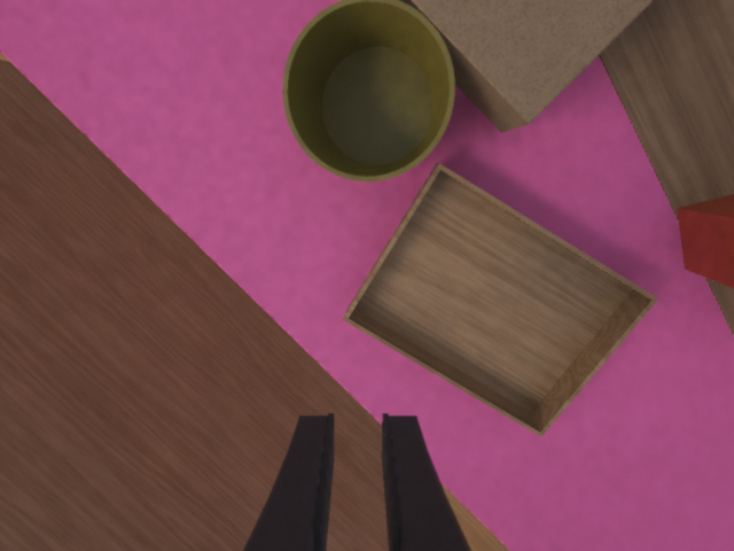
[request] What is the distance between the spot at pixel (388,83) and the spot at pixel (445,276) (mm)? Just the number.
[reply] 80
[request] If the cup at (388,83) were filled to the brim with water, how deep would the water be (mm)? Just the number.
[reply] 38
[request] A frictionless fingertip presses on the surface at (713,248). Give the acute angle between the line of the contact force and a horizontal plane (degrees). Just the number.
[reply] 0
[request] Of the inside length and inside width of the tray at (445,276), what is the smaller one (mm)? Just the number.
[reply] 69
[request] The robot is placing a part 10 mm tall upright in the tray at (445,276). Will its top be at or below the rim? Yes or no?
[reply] Yes.
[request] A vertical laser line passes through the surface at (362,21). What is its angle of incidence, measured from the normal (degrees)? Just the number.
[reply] 86
